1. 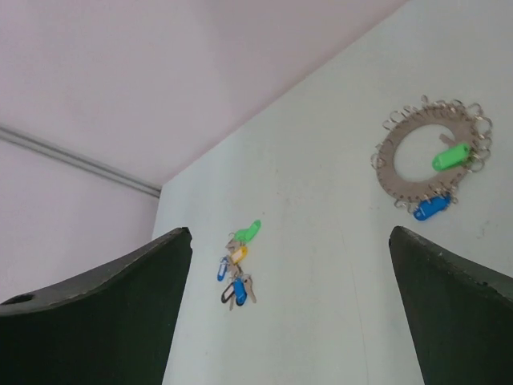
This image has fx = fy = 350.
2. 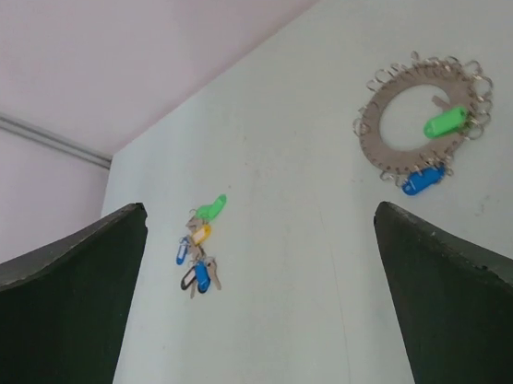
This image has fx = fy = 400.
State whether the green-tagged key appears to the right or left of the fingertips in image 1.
right
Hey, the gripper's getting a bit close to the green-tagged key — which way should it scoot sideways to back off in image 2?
left
